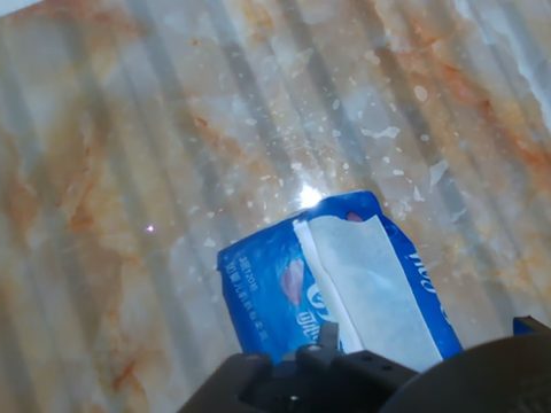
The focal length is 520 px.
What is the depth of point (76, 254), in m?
0.30
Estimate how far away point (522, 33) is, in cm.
34.8
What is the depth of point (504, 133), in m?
0.34
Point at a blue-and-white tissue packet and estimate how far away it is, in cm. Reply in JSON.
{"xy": [328, 267], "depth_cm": 25.3}
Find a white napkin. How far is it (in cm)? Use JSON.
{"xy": [355, 265], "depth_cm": 25.6}
